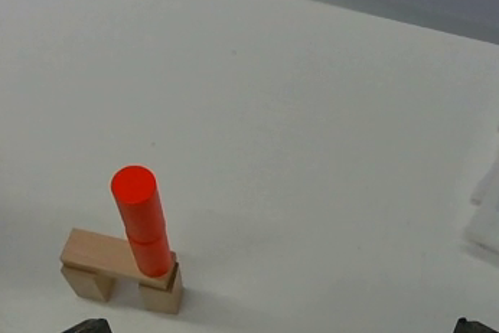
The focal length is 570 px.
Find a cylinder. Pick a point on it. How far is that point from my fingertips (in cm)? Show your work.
Where the fingertips would meet: at (277, 332), depth ≈ 14.9 cm
Cylinder: at (133, 186), depth ≈ 30.2 cm
Forward = object depth - fingertip depth = 30.2 - 14.9 = 15.3 cm
Right of the fingertips ≈ -7.7 cm
Down from the fingertips ≈ -5.6 cm
Total distance = √(forward² + right² + down²) = √(15.3² + (-7.7)² + (-5.6)²) = 18.0 cm
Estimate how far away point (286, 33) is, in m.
0.568
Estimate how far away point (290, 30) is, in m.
0.571
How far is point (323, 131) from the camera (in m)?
0.524
